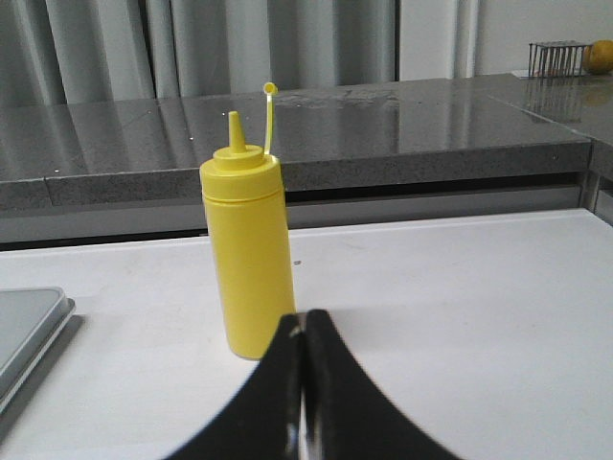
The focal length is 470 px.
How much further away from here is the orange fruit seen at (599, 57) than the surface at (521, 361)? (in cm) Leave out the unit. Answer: 60.7
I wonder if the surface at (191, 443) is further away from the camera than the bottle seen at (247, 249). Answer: no
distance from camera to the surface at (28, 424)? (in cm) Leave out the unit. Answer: 34.8
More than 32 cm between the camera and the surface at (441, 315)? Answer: yes
